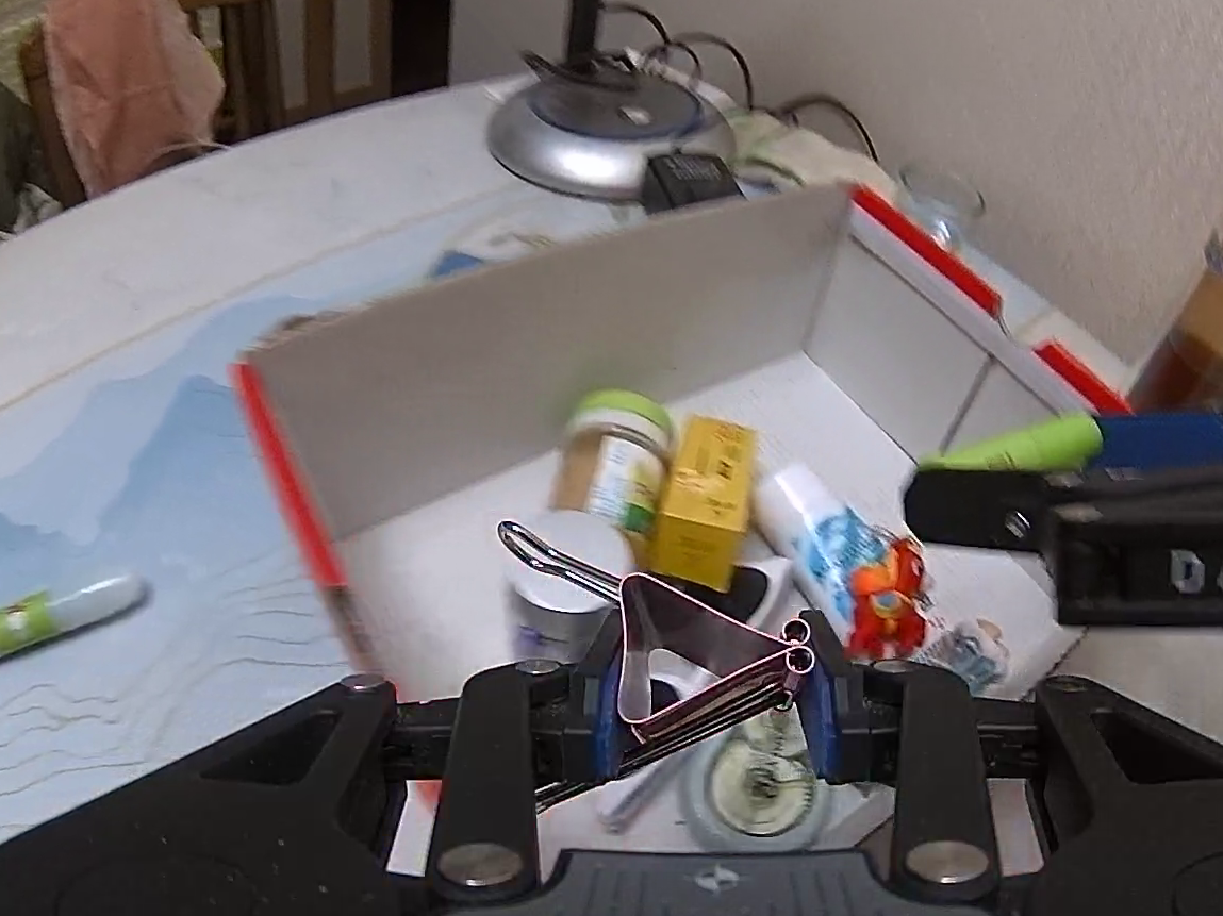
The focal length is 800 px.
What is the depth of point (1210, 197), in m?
0.468
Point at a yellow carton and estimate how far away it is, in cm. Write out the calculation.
Location: (708, 495)
Edge pixels: (665, 489), (750, 514)
Size in the image = √((750 − 665)² + (514 − 489)²) = 89 px
Real size ≈ 3.3 cm
Depth = focal length × real size ÷ size in the image = 800 × 3.3 ÷ 89 = 29.7 cm
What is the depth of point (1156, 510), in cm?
11.0
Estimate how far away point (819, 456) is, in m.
0.386
